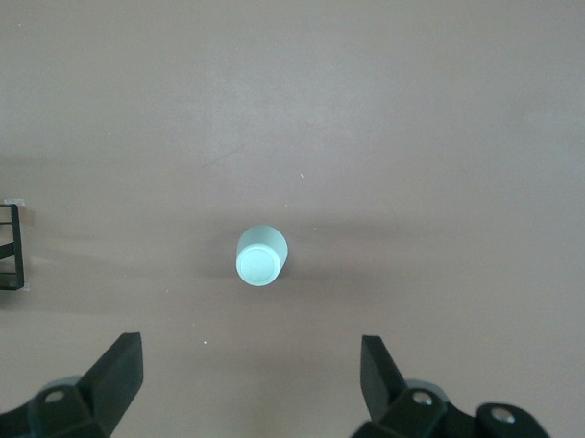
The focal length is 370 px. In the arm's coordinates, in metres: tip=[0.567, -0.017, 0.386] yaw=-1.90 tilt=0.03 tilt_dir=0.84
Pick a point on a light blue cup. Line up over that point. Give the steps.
Light blue cup: at (261, 248)
Spot straight below the gripper: (278, 222)
Gap right in the image ≈ -0.019 m
Gap up in the image ≈ -0.022 m
Image right, in the arm's axes = (cos(yaw), sin(yaw)) = (cos(-1.90), sin(-1.90)) = (-0.323, -0.946)
Image up, in the arm's axes = (-sin(yaw), cos(yaw)) = (0.946, -0.323)
Move = gap right × image right + gap up × image up = -0.019 × (-0.323, -0.946) + (-0.022) × (0.946, -0.323) = (-0.015, 0.025) m
Goal = tip + move = (0.567, -0.017) + (-0.015, 0.025) = (0.552, 0.008) m
Distance to move = √((-0.015)² + 0.025²) = 0.029 m
Lined up before the move (within 0.02 m)? 0.029 ≥ 0.02, so no
